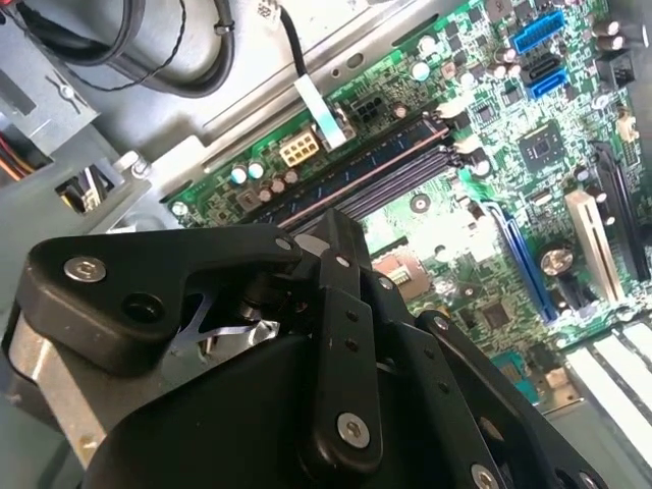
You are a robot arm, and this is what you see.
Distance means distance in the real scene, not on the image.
Pixel (x=546, y=266) and pixel (x=236, y=391) are 0.242 m apart.
Measured from the camera, the closer of pixel (x=438, y=125) and pixel (x=546, y=266) is pixel (x=438, y=125).
From the camera's viewpoint, the closer of pixel (x=319, y=345) and pixel (x=338, y=66) is pixel (x=319, y=345).
Of the pair pixel (x=236, y=391) and pixel (x=547, y=305), the one farther out is pixel (x=547, y=305).
The segment joining pixel (x=250, y=300) and pixel (x=338, y=66) has a length of 0.149 m.
From the lens, pixel (x=250, y=300) is about 0.107 m away.
